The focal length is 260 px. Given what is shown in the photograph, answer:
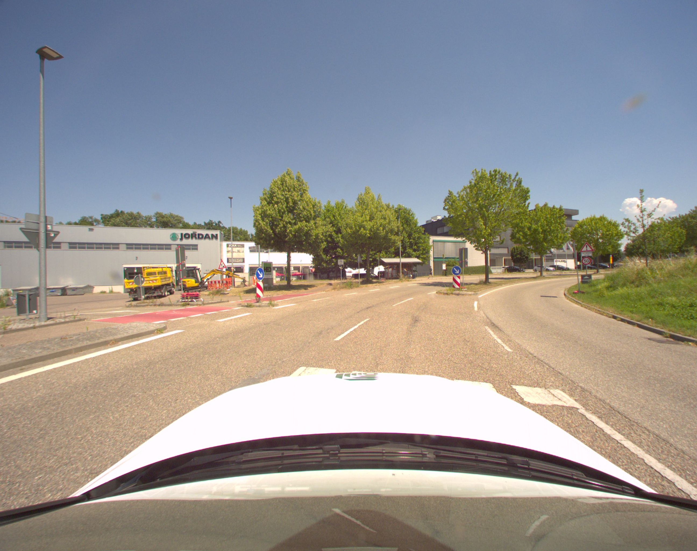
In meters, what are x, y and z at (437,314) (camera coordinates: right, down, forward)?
(3.04, 1.45, 9.40)

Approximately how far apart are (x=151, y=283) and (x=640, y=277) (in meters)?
31.9

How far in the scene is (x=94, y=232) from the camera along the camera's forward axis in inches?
1718

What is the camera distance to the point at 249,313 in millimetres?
9856

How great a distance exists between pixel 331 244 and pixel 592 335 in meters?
28.4

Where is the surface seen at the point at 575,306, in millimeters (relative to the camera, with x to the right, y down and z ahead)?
(9544, 1367, 11185)

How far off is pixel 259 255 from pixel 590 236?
189 ft

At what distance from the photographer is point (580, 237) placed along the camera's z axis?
38087mm

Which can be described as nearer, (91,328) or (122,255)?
(91,328)

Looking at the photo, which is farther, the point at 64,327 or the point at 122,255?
the point at 122,255

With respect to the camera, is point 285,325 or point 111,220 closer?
point 285,325

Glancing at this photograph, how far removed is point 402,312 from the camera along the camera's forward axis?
9997mm

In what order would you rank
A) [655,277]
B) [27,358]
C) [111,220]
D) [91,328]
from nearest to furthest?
[27,358], [91,328], [655,277], [111,220]

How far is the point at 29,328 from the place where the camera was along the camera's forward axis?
737 cm

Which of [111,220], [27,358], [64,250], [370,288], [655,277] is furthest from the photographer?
[111,220]

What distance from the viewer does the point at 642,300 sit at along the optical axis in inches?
366

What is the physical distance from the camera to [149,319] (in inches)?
339

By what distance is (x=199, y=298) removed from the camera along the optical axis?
14637 mm

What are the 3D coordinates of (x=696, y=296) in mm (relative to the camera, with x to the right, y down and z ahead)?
(9943, 628, 7550)

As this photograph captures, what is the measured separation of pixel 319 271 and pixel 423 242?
644 inches

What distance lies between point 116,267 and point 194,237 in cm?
1302

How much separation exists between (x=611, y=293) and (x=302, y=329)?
14.2 meters

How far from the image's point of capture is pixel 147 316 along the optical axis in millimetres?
9334
